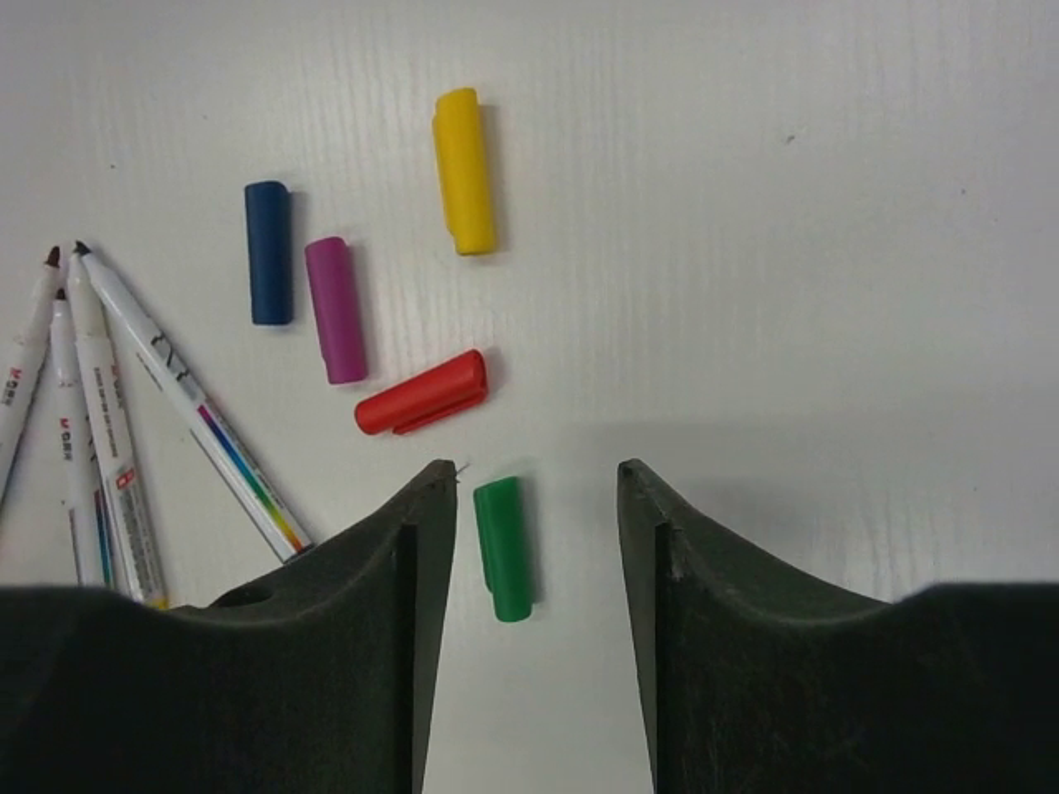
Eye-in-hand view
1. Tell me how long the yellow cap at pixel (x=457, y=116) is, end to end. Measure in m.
Around 0.042 metres
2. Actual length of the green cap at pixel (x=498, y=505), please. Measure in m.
Around 0.040 metres
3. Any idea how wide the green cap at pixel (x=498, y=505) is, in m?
Around 0.012 metres
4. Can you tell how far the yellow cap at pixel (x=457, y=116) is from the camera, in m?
Around 0.167 metres
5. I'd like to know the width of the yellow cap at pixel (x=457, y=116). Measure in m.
Around 0.013 metres
